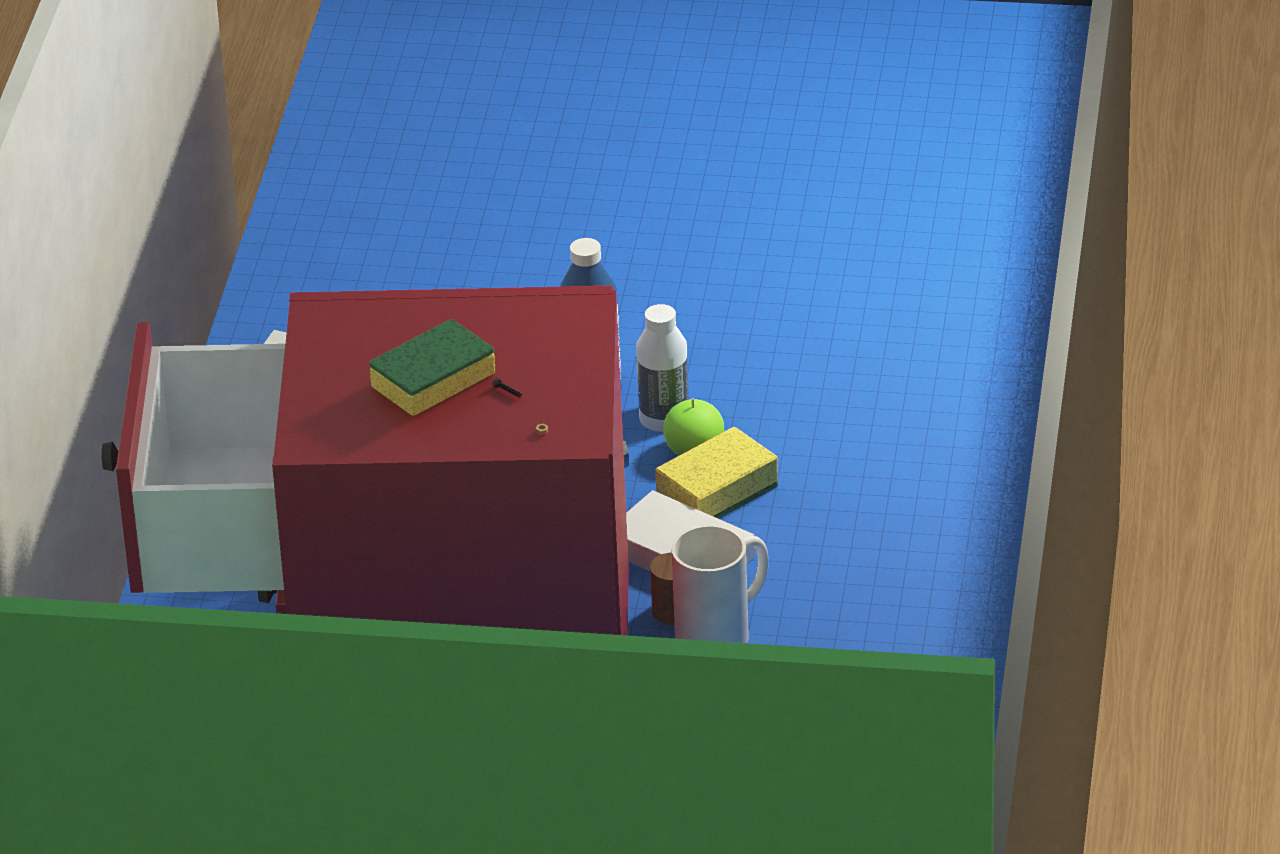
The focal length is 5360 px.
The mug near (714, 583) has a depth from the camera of 4.99 metres.
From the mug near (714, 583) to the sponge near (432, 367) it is 0.36 metres.
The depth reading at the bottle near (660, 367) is 5.29 metres.
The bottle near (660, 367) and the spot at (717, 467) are 0.13 metres apart.
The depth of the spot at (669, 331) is 5.28 metres.
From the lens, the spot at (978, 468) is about 5.27 metres away.
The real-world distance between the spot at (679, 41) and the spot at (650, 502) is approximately 0.85 metres.
